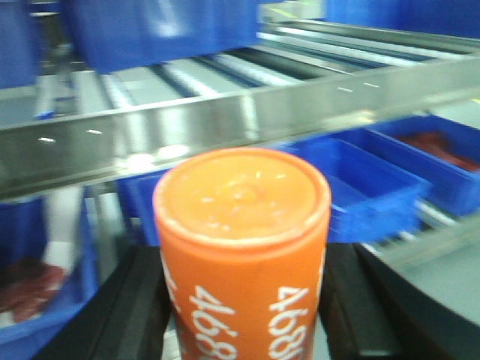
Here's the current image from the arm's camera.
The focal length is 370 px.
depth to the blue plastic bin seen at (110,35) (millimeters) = 761
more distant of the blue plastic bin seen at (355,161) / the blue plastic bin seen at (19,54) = blue plastic bin seen at (355,161)
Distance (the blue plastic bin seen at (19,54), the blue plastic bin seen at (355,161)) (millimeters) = 1187
